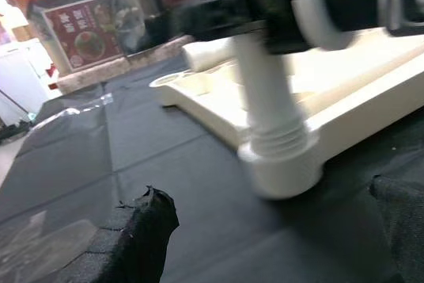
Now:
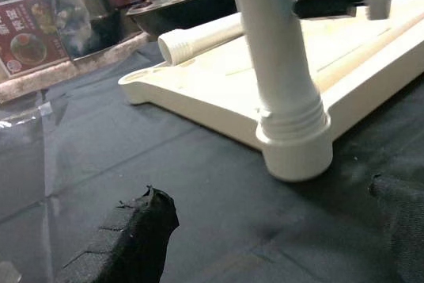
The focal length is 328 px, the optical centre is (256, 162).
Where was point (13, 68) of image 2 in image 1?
[75, 63]
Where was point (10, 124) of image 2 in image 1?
[78, 111]
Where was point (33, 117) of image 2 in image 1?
[97, 106]
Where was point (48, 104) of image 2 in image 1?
[110, 94]
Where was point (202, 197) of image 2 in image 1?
[249, 177]
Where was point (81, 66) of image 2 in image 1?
[134, 62]
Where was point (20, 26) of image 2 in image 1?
[84, 25]
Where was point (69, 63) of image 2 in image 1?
[123, 59]
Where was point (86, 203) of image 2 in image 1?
[148, 178]
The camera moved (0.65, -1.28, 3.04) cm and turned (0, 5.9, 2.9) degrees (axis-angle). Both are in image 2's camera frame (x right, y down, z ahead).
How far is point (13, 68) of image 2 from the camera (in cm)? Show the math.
In image 1: (75, 63)
Lens distortion: small
Corrected for the turn = (75, 63) rotated by (0, -5.9, -2.9) degrees = (23, 67)
Shift in x = 23 - 13 = 10 px
Pixels from centre = 23 - 256 = -233 px
Depth = (focal length * move right - pixels from centre * move ahead) / shift = (328 * 0.65 - (-233) * 3.04) / 10 = (213.2 - (-708.32)) / 10 = 921.52 / 10 = 92.2 cm
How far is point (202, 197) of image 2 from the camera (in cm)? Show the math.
In image 1: (249, 177)
Lens distortion: small
Corrected for the turn = (249, 177) rotated by (0, -5.9, -2.9) degrees = (216, 178)
Shift in y = 178 - 197 = -19 px
Pixels from centre = 178 - 162 = 16 px
Depth = (focal length * move down - pixels from centre * move ahead) / shift = (328 * (-1.28) - 16 * 3.04) / (-19) = (-419.84 - 48.64) / (-19) = -468.48 / (-19) = 24.7 cm
